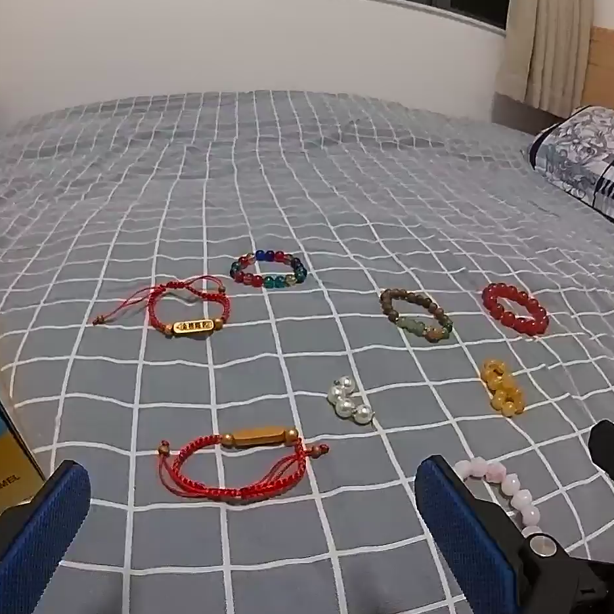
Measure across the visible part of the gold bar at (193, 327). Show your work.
True span ≈ 3.0 cm
Edges: (172, 329), (213, 326)
Span in the image = √((213 - 172)² + (329 - 326)²) = 41 px
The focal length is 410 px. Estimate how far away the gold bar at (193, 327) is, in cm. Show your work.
Depth = focal length × true span / span in the image = 410 × 3.0 / 41 = 30.0 cm
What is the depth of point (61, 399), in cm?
24.0
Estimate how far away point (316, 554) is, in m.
0.17
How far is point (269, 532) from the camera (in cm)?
18.2
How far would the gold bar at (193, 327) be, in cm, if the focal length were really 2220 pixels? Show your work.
Depth = focal length × true span / span in the image = 2220 × 3.0 / 41 = 162.4 cm
